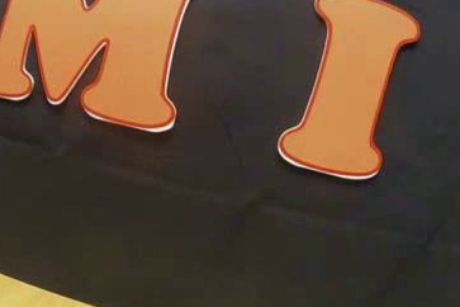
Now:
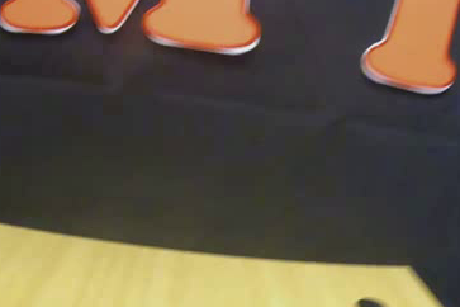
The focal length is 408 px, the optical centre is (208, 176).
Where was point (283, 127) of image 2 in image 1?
[197, 202]
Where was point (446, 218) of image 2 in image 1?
out of view
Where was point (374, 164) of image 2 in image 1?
[290, 246]
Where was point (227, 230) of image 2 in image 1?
[147, 295]
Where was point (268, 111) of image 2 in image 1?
[183, 185]
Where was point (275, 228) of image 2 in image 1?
[192, 300]
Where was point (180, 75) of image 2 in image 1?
[110, 147]
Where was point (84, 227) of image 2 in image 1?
[26, 273]
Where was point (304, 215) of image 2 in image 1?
[220, 290]
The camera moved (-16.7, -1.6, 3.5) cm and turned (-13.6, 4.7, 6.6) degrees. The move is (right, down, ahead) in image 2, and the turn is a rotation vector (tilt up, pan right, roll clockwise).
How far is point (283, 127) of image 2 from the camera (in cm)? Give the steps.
Same point in image 1: (197, 202)
Lens distortion: too large to triangulate
Depth by eye ≈ 54.4 cm
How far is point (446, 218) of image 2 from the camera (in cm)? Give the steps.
Same point in image 1: out of view, so can't triangulate
Depth by eye ≈ 61.1 cm
